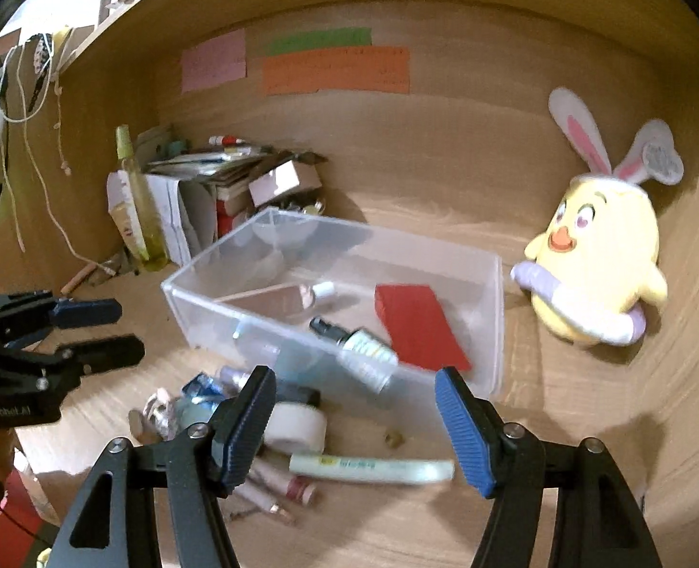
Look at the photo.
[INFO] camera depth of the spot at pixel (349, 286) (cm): 33.7
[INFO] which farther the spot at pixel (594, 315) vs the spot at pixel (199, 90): spot at pixel (199, 90)
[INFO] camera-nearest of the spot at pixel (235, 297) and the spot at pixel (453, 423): spot at pixel (453, 423)
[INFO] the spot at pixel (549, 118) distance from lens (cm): 24.9
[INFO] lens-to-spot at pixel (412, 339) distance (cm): 21.9
